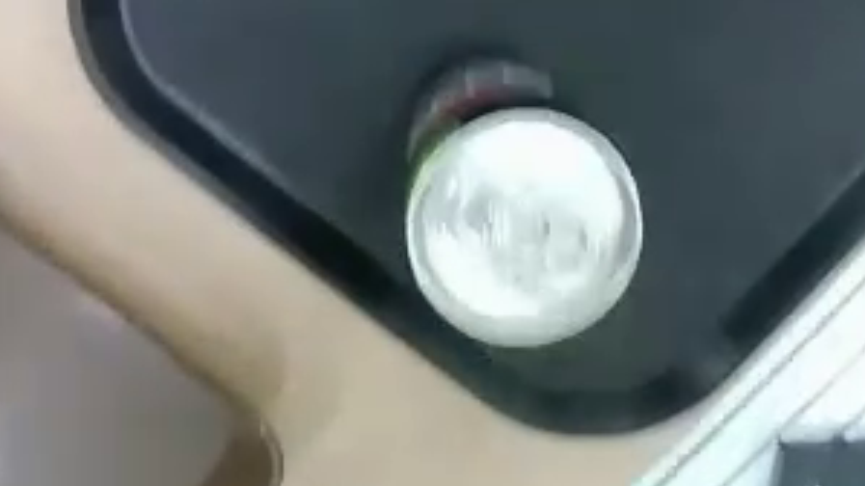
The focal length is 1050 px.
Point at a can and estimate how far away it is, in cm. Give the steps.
Location: (522, 224)
Opposite edges: (449, 318), (579, 123)
Size in pixels = √((579 − 449)² + (318 − 123)²) = 234 px
Actual size ≈ 5.2 cm
Depth = focal length × actual size / size in pixels = 1050 × 5.2 / 234 = 23.3 cm
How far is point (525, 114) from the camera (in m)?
0.220
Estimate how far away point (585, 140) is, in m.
0.221
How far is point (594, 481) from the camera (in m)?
0.390
